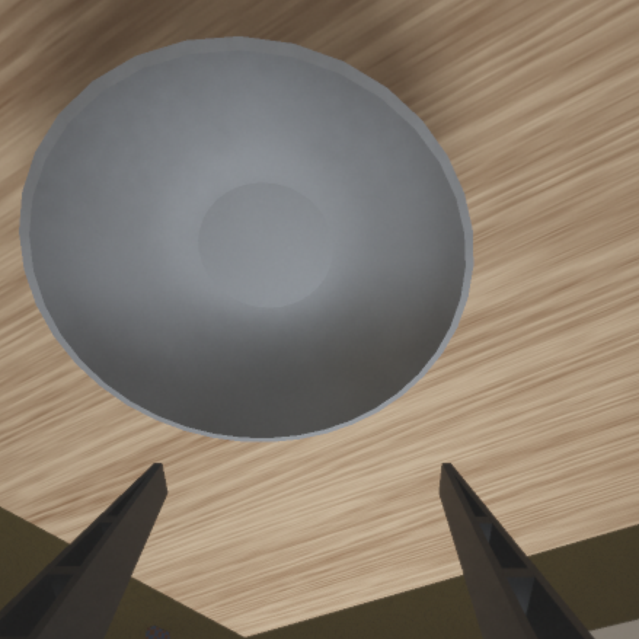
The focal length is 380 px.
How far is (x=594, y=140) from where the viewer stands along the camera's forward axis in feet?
0.553

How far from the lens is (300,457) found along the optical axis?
0.280 m

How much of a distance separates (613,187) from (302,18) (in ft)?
0.531

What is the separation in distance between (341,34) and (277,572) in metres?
0.431

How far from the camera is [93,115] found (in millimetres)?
113

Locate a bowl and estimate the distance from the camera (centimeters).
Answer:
[246,239], 18.0 centimeters

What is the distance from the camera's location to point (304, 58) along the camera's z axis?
0.102 m

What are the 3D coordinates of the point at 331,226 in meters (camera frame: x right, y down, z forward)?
(0.005, -0.044, 0.179)

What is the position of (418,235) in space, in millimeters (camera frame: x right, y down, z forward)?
(42, -36, 161)

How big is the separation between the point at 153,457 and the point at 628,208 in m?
0.323

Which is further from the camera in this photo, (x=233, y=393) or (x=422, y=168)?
(x=233, y=393)

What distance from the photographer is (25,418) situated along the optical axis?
24.0cm

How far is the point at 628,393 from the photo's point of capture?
0.264 m

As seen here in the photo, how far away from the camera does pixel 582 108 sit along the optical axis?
16.1 centimetres

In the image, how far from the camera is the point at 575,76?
0.154 m

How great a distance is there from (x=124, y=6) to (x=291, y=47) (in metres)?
0.080
